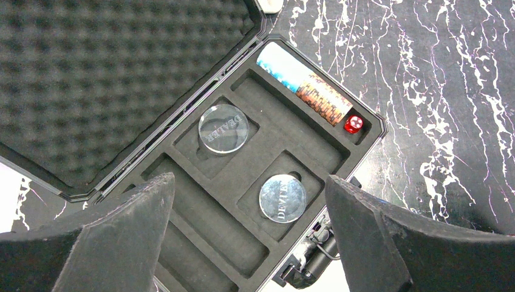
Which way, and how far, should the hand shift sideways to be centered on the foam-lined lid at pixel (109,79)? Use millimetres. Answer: 157 mm to the left or so.
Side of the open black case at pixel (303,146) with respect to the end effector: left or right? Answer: Going by the photo, right.
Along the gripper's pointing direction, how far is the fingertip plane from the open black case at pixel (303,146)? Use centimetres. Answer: I'd say 14.4 cm.
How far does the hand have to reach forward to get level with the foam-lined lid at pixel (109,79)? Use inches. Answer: The foam-lined lid at pixel (109,79) is 6.4 in ahead.
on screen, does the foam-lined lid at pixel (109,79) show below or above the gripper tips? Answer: The foam-lined lid at pixel (109,79) appears above the gripper tips in the 2D image.
